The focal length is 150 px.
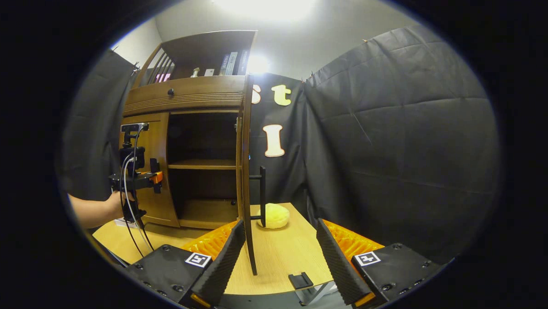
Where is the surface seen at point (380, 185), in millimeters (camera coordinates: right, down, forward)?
(508, 161, 554)

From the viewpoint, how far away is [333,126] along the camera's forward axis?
0.915m

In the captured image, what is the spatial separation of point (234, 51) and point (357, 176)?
1.053 m

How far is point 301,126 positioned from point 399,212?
3.683 ft

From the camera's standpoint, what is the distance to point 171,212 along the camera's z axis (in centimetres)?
44.2

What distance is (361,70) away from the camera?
24.91 inches

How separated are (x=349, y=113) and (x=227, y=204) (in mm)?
940

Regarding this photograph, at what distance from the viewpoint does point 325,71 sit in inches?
40.00

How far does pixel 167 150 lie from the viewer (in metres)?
0.431

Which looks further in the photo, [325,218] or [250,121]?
[250,121]

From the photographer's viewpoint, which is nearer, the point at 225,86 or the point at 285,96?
the point at 225,86

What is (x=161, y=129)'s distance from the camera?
0.417 m

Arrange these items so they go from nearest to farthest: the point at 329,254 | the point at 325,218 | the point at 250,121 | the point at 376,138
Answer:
the point at 329,254
the point at 376,138
the point at 325,218
the point at 250,121

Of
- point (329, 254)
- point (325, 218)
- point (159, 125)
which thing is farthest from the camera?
point (325, 218)

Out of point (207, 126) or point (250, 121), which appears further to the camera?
point (250, 121)

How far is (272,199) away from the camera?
4.371 ft

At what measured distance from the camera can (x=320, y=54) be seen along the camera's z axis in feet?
4.294

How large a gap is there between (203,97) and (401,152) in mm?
822

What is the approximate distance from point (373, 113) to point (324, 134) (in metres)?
0.451

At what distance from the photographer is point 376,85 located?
21.78 inches

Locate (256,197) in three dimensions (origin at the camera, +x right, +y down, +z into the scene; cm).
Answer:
(-16.1, 43.7, 126.8)

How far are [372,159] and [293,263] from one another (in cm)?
64.1

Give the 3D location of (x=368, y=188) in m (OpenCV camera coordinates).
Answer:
(0.481, 0.196, 0.626)
